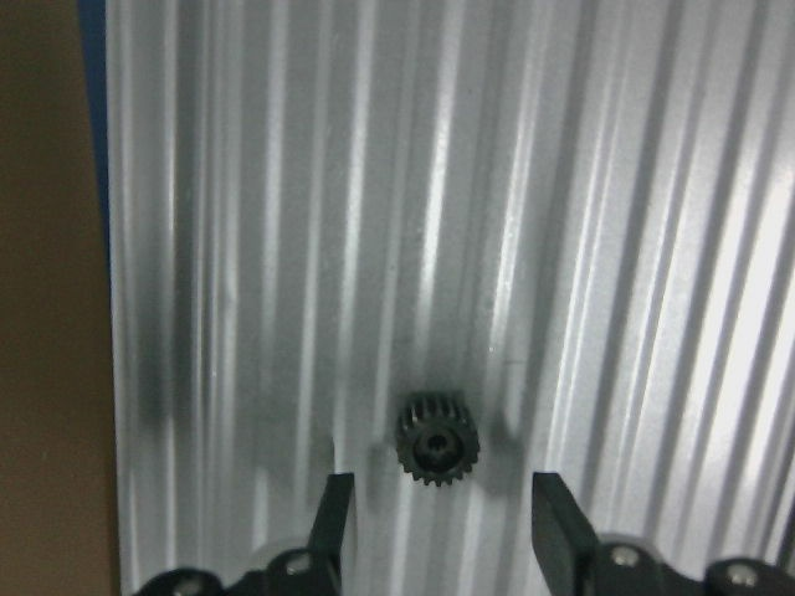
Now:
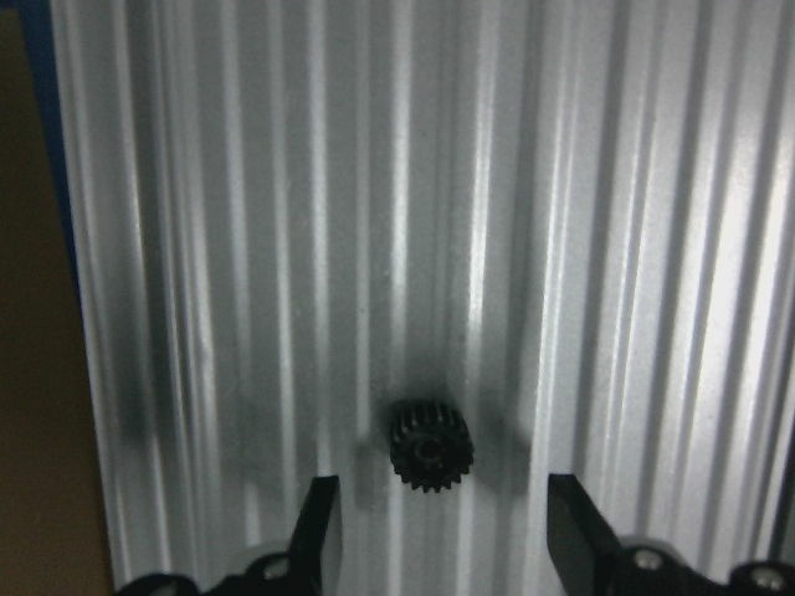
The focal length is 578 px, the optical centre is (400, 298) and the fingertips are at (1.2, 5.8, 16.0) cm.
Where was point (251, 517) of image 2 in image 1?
[260, 511]
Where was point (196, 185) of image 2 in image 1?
[235, 126]
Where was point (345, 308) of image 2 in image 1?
[375, 263]
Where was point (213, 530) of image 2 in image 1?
[221, 526]
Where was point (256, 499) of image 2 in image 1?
[266, 494]
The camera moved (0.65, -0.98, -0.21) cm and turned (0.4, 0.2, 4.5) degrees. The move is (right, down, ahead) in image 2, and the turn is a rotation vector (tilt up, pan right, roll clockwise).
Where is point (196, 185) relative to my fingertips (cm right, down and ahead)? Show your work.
Same point in image 1: (235, 126)
Lens distortion: small
With the camera's turn undone = (235, 126) rotated by (-0.4, -0.2, -4.5) degrees = (220, 144)
Disparity in y = 144 - 185 = -41 px
Pixels from centre = 144 - 298 = -154 px
Depth = (focal length * move down - pixels from centre * move ahead) / disparity = (578 * (-0.98) - (-154) * (-0.21)) / (-41) = (-566.44 - 32.34) / (-41) = -598.78 / (-41) = 14.6 cm
Right of the camera = (x - centre x) * depth / focal length = (196 - 400) * 14.6 / 578 = -5.2 cm
Down from the camera = (y - centre y) * depth / focal length = (185 - 298) * 14.6 / 578 = -2.9 cm
From the fingertips = (right, down, depth) - fingertips = (-5.2, -2.9, 14.6) - (1.2, 5.8, 16.0) = (-6.4, -8.7, -1.4) cm
Would closing now pinch that exact spot? no
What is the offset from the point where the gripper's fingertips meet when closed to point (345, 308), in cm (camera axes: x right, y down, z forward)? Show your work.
Same point in image 1: (375, 263)
Lens distortion: small
With the camera's turn undone = (375, 263) rotated by (-0.4, -0.2, -4.5) degrees = (370, 269)
Disparity in y = 269 - 308 = -39 px
Pixels from centre = 269 - 298 = -29 px
Depth = (focal length * move down - pixels from centre * move ahead) / disparity = (578 * (-0.98) - (-29) * (-0.21)) / (-39) = (-566.44 - 6.09) / (-39) = -572.53 / (-39) = 14.7 cm
Right of the camera = (x - centre x) * depth / focal length = (345 - 400) * 14.7 / 578 = -1.4 cm
Down from the camera = (y - centre y) * depth / focal length = (308 - 298) * 14.7 / 578 = 0.3 cm
From the fingertips = (right, down, depth) - fingertips = (-1.4, 0.3, 14.7) - (1.2, 5.8, 16.0) = (-2.6, -5.5, -1.3) cm
Would closing now pinch that exact spot? no
